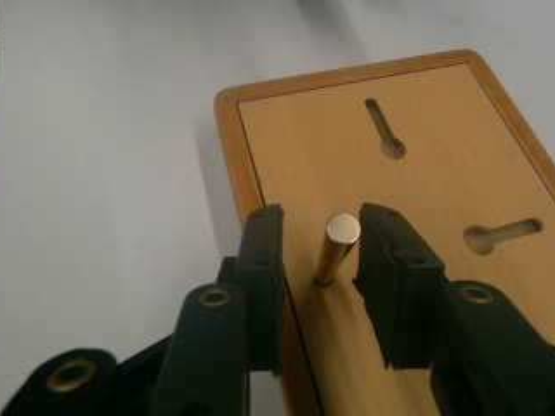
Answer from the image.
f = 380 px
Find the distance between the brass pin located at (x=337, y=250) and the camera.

3.3 inches

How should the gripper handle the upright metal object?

It should close evenly on both sides and move the object straight along its axis to avoid tilting or jamming it.

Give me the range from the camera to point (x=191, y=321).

2.5 inches

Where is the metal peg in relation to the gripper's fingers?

The metal peg is between the two dark gripper fingers.

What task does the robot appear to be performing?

Grasping or placing a peg

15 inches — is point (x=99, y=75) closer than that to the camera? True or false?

true

